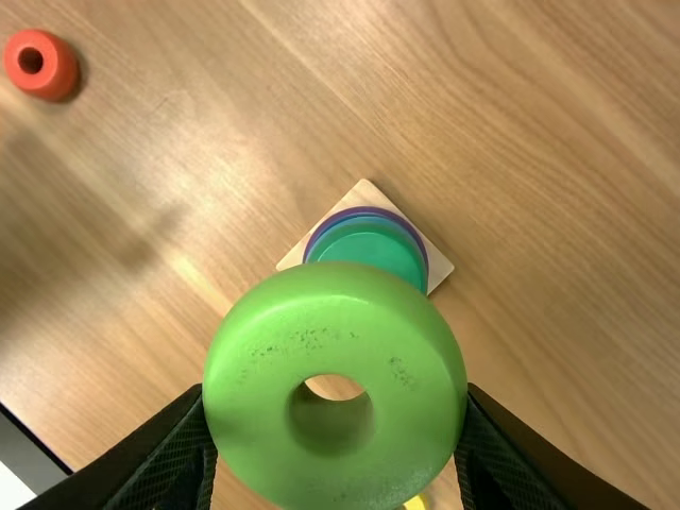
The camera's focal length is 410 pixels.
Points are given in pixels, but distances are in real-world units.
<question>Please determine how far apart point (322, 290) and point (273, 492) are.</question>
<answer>The 3D distance between point (322, 290) and point (273, 492) comes to 1.8 in.</answer>
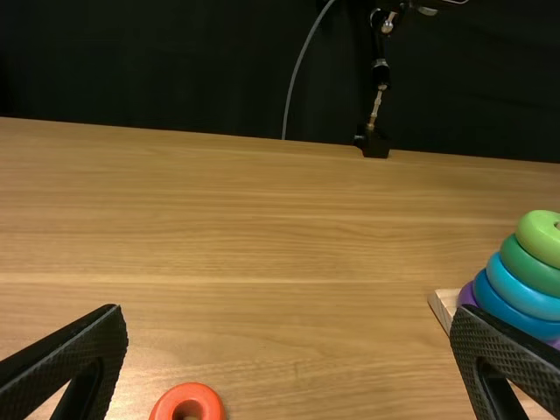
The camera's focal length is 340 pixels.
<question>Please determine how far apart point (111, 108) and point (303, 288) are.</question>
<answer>The 3D distance between point (111, 108) and point (303, 288) comes to 20.4 in.</answer>
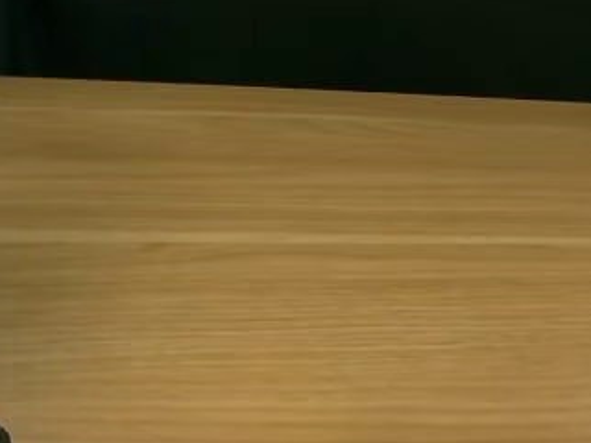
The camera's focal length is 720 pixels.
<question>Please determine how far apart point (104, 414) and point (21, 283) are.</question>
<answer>The 3D distance between point (104, 414) and point (21, 283) comes to 4.1 in.</answer>
